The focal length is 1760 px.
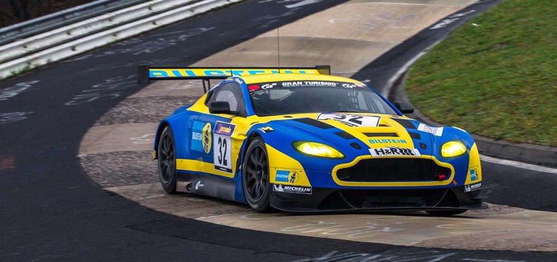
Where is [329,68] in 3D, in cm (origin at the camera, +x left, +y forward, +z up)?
(-61, 2094, 74)

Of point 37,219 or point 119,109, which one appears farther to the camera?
point 119,109

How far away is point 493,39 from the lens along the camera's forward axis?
1430 inches

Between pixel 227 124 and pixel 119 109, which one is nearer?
pixel 227 124

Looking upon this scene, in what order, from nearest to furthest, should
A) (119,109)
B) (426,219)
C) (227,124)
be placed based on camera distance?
1. (426,219)
2. (227,124)
3. (119,109)

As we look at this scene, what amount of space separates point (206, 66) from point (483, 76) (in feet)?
30.3

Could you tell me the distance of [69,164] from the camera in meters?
22.5

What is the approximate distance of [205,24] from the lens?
47.9 metres

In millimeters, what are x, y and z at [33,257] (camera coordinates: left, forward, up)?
(1646, 11805, -846)

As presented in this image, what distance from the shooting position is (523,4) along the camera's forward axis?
136ft

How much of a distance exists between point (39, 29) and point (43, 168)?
22080 millimetres

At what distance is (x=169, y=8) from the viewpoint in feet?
163

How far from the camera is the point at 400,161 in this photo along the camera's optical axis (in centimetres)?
1420

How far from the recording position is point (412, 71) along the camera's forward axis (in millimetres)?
34531

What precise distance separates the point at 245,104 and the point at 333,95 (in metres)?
0.95

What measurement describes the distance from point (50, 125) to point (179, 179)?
35.9 ft

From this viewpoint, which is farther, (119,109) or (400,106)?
(119,109)

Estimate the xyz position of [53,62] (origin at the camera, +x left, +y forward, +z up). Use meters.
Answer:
(5.35, 41.81, 1.62)

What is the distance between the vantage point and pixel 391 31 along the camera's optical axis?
4353 cm

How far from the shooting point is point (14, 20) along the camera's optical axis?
5841 cm

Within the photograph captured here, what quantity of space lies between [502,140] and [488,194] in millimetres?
5148

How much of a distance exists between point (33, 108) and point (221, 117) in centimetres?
1578

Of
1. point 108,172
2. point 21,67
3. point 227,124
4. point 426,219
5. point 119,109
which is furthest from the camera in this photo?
point 21,67
